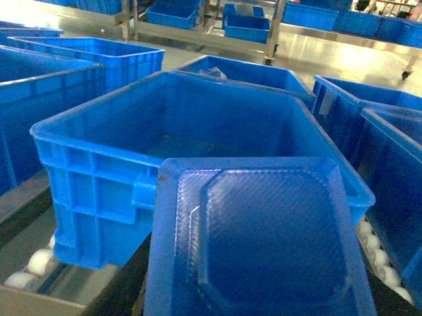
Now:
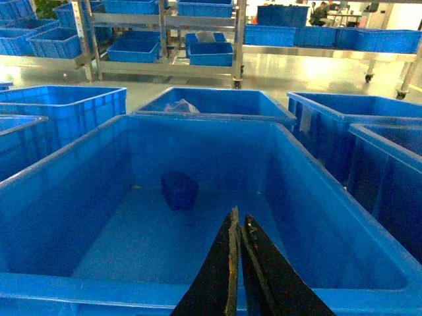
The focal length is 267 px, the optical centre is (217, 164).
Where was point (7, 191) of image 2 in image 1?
[91, 107]
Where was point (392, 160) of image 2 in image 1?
[389, 140]
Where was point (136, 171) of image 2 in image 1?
[168, 122]
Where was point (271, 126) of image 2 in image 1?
[290, 99]
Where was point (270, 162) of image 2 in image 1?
[284, 131]
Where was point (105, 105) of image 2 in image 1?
[145, 63]
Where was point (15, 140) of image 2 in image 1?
[80, 79]
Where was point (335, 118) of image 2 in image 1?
[351, 102]
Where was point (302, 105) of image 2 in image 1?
[325, 88]
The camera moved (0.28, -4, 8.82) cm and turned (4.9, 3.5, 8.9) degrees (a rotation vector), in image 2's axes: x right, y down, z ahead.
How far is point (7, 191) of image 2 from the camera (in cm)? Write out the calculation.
Same point in image 1: (91, 107)
Lens distortion: small
Without the rotation = (91, 107) rotated by (-4.9, -3.5, -8.9) degrees = (66, 151)
Shift in x = 66 - 7 = 59 px
Pixels from centre = 66 - 217 = -151 px
Depth = (focal length * move right - pixels from centre * move ahead) / shift = (267 * 0.28 - (-151) * 8.82) / 59 = (74.76 - (-1331.82)) / 59 = 1406.58 / 59 = 23.8 cm
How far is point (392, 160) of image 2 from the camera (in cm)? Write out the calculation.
Same point in image 1: (389, 140)
Lens distortion: small
Without the rotation = (389, 140) rotated by (-4.9, -3.5, -8.9) degrees = (362, 139)
Shift in x = 362 - 392 = -30 px
Pixels from centre = 362 - 217 = 145 px
Depth = (focal length * move right - pixels from centre * move ahead) / shift = (267 * 0.28 - 145 * 8.82) / (-30) = (74.76 - 1278.9) / (-30) = -1204.14 / (-30) = 40.1 cm
